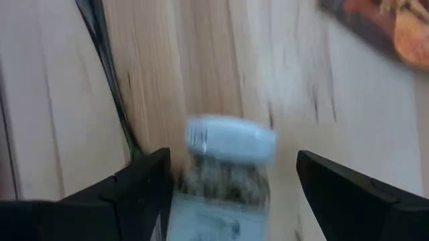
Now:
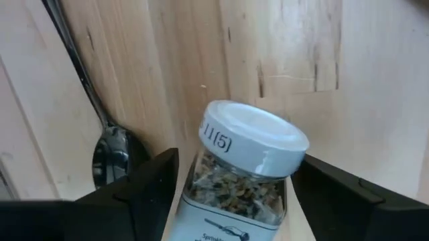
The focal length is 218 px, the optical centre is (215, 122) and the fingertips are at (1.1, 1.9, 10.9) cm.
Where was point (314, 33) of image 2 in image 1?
[310, 75]
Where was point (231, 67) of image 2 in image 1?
[245, 103]
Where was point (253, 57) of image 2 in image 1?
[264, 95]
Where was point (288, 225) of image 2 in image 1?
out of view
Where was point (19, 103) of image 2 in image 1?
[55, 135]
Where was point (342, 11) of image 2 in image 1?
[331, 59]
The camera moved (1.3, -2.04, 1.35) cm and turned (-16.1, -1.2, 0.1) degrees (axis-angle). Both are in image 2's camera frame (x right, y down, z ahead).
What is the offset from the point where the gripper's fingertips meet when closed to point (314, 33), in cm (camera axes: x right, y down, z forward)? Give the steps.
Same point in image 1: (310, 75)
Lens distortion: small
With the camera's turn undone = (310, 75) rotated by (16.1, 1.2, -0.1) degrees = (326, 4)
Shift in y = 4 - 33 = -29 px
Pixels from centre = 4 - 122 = -118 px
Depth = (focal length · move down - pixels from centre · move ahead) / shift = (218 · (-2.04) - (-118) · 1.35) / (-29) = (-444.72 - (-159.3)) / (-29) = -285.42 / (-29) = 9.8 cm
Right of the camera = (x - centre x) · depth / focal length = (314 - 215) · 9.8 / 218 = 4.5 cm
Down from the camera = (y - centre y) · depth / focal length = (33 - 122) · 9.8 / 218 = -4.0 cm
Offset = (right, down, depth) - fingertips = (4.5, -4.0, 9.8) - (1.1, 1.9, 10.9) = (3.4, -5.9, -1.1) cm
Between the fingers? no
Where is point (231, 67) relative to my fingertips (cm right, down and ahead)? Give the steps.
Same point in image 1: (245, 103)
Lens distortion: small
With the camera's turn undone = (245, 103) rotated by (16.1, 1.2, -0.1) degrees = (252, 38)
Shift in y = 38 - 67 = -29 px
Pixels from centre = 38 - 122 = -84 px
Depth = (focal length · move down - pixels from centre · move ahead) / shift = (218 · (-2.04) - (-84) · 1.35) / (-29) = (-444.72 - (-113.4)) / (-29) = -331.32 / (-29) = 11.4 cm
Right of the camera = (x - centre x) · depth / focal length = (231 - 215) · 11.4 / 218 = 0.8 cm
Down from the camera = (y - centre y) · depth / focal length = (67 - 122) · 11.4 / 218 = -2.9 cm
Offset = (right, down, depth) - fingertips = (0.8, -2.9, 11.4) - (1.1, 1.9, 10.9) = (-0.3, -4.8, 0.5) cm
Between the fingers? no
